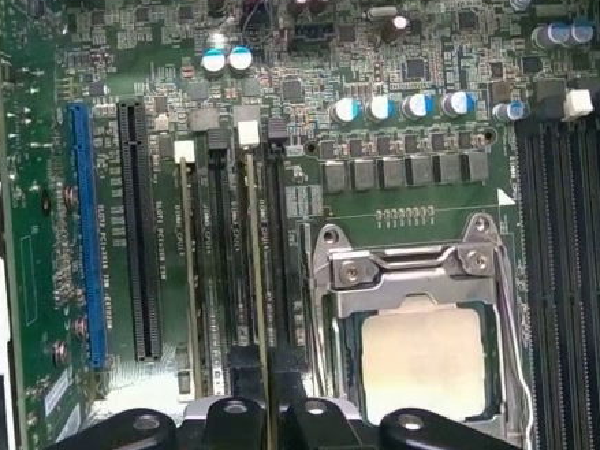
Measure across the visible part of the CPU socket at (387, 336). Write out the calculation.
True span ~ 7.4 cm
Edges: (311, 342), (517, 327)
Apparent span = sqrt((517 - 311)**2 + (342 - 327)**2) = 207 px
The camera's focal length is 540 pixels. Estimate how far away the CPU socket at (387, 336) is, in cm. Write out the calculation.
Depth = focal length * true span / apparent span = 540 * 7.4 / 207 = 19.3 cm
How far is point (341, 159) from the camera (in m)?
0.196
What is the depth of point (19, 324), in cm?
12.3
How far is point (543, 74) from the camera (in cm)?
20.0
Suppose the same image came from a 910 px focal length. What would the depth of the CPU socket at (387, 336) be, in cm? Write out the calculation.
Depth = focal length * true span / apparent span = 910 * 7.4 / 207 = 32.5 cm
